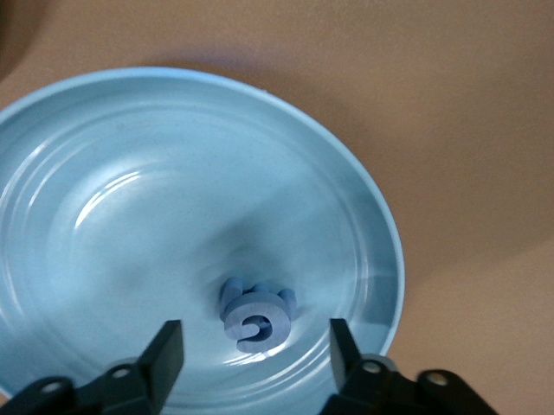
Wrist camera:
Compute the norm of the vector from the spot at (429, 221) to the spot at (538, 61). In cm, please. 8.0
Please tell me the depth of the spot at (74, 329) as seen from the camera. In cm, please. 17.2
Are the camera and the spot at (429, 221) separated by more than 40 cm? no
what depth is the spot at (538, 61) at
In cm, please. 13.8
